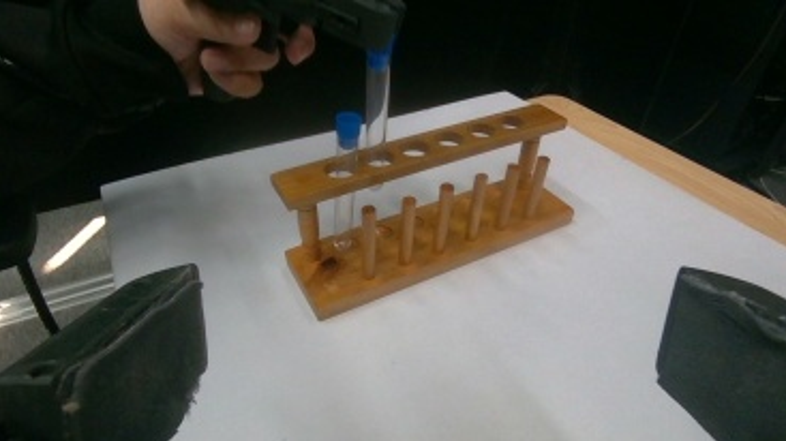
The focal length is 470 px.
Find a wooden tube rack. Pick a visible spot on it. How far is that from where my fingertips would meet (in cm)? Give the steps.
Where the fingertips would meet: at (419, 283), depth ≈ 11.2 cm
Wooden tube rack: at (482, 219), depth ≈ 38.8 cm
Forward = object depth - fingertip depth = 38.8 - 11.2 = 27.6 cm
Right of the fingertips ≈ 7.5 cm
Down from the fingertips ≈ -3.7 cm
Distance = √(forward² + right² + down²) = √(27.6² + 7.5² + (-3.7)²) = 28.8 cm
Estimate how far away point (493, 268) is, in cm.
36.7
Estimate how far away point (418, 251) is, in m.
0.359
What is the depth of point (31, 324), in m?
1.161
